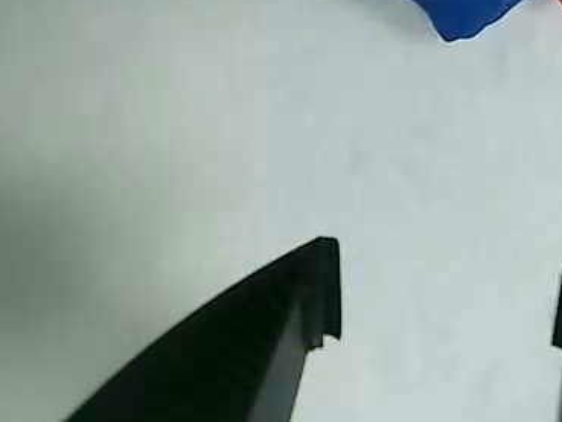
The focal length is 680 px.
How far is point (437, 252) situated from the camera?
8.58 inches

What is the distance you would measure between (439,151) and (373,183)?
0.075 feet

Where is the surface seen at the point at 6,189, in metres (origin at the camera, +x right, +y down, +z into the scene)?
(-0.080, -0.007, 0.218)

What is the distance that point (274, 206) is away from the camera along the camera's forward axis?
0.216 m

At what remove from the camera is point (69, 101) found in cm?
21.1

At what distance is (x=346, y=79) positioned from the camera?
0.205 metres

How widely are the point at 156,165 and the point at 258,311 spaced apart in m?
0.111

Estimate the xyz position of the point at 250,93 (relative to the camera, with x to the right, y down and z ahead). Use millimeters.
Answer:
(-9, -35, 207)

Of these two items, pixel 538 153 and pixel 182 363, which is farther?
pixel 538 153

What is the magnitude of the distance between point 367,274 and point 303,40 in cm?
7.7

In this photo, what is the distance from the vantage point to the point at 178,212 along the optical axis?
218 millimetres

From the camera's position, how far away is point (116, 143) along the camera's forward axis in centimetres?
21.3

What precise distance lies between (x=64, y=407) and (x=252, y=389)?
0.159m

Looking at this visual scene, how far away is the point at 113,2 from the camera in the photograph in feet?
0.664

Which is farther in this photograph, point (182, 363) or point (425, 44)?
point (425, 44)

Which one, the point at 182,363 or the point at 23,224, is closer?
the point at 182,363

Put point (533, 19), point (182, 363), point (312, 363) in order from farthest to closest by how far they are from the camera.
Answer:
point (312, 363), point (533, 19), point (182, 363)

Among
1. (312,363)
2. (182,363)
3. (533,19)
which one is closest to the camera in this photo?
(182,363)

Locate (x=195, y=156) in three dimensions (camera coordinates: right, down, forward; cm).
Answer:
(-2.6, -1.7, 21.3)

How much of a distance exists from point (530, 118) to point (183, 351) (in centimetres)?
14.4

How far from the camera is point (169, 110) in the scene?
21.0cm

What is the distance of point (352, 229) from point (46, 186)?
0.304 feet

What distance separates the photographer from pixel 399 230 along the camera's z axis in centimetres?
21.7
